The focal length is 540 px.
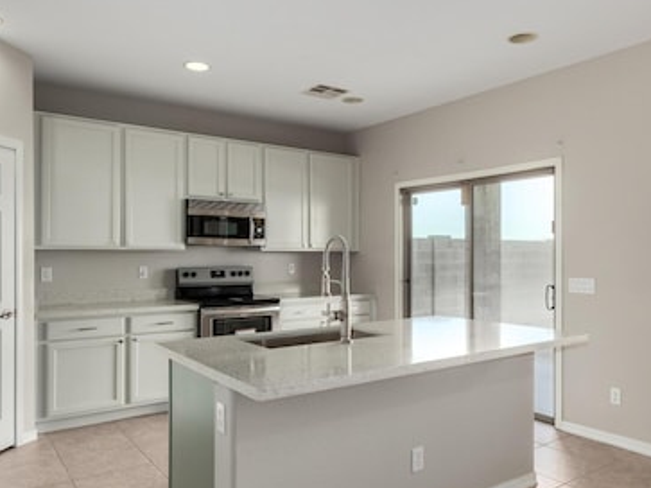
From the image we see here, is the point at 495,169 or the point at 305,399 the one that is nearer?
the point at 305,399

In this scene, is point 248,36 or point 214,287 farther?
point 214,287

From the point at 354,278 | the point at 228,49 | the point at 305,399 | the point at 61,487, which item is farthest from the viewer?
the point at 354,278

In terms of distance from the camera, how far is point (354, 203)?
6185mm

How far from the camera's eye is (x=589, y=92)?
3.86 m

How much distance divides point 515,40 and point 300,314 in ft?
10.4

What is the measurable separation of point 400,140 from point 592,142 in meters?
2.17

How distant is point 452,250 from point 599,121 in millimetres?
1819

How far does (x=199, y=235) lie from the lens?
509 centimetres

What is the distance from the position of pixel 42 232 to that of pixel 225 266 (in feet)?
5.43

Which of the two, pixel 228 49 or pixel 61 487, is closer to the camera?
pixel 61 487

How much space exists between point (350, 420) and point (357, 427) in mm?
56

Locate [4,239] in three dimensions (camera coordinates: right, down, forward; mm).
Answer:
(-2162, -23, 3886)

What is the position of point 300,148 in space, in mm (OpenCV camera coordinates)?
(-261, -1064, 6151)

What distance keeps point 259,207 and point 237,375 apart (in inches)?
143

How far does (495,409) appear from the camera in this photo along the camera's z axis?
2885 millimetres

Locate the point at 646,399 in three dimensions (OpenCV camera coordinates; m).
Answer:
(2.17, 1.05, 3.47)

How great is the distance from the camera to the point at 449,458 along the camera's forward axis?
106 inches

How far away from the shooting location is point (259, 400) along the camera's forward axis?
6.28ft

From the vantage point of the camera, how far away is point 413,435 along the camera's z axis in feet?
8.41

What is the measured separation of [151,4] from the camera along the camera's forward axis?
3211mm

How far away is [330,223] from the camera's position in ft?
19.7

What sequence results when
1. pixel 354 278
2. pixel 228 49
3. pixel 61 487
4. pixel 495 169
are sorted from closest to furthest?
pixel 61 487 → pixel 228 49 → pixel 495 169 → pixel 354 278
